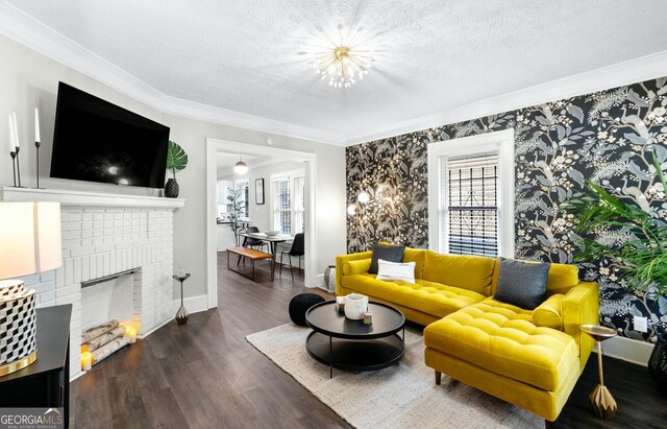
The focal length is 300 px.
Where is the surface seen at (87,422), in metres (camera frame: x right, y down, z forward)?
(-1.58, 1.33, 1.91)

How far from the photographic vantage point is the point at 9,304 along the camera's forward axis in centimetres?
114

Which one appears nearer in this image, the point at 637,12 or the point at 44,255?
the point at 44,255

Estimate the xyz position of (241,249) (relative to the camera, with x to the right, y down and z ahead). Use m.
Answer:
(-2.05, 0.79, 6.63)

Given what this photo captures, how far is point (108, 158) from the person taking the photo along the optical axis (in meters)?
2.74

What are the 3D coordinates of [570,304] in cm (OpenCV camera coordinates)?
(172, 65, 217)

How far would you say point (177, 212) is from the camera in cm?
374

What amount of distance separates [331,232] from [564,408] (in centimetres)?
385

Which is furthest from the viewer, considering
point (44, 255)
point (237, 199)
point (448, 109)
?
point (237, 199)

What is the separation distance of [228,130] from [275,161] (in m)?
3.38

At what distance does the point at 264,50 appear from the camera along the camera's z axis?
2475mm

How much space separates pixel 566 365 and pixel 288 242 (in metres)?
5.66

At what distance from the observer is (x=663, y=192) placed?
2.59 meters

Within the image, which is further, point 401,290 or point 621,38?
point 401,290

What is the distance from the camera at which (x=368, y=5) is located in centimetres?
194

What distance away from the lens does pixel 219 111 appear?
3945 millimetres

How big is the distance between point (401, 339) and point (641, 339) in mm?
2122

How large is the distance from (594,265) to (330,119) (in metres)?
3.53

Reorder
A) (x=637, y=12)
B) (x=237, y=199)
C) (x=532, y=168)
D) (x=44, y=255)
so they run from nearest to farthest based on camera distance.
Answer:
(x=44, y=255)
(x=637, y=12)
(x=532, y=168)
(x=237, y=199)

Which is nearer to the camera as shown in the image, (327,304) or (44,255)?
(44,255)

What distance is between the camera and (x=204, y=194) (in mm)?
3932

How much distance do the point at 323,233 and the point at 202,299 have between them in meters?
2.18

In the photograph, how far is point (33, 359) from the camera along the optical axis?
1194 mm
